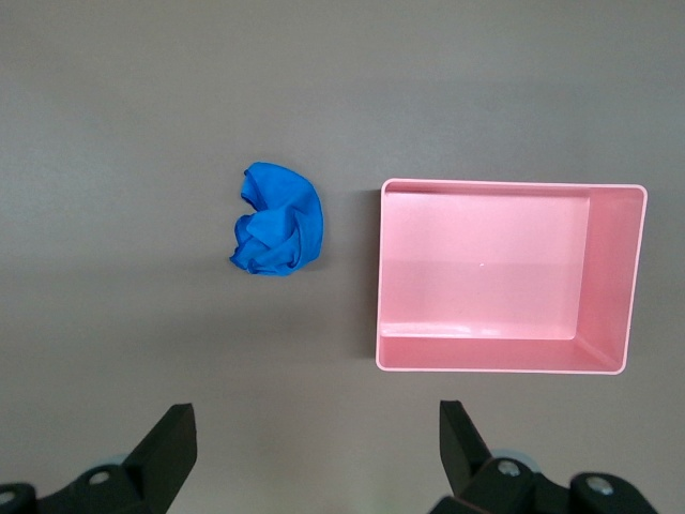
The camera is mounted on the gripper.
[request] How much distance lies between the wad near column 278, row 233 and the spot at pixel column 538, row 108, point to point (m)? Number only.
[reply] 0.404
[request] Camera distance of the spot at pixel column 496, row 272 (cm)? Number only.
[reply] 61.3
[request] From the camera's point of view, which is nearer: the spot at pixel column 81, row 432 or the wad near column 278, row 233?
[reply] wad near column 278, row 233
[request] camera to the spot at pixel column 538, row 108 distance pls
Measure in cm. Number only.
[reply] 57.8
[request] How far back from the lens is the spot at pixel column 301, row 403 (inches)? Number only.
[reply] 25.7
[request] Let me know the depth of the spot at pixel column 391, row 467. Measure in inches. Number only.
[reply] 26.3
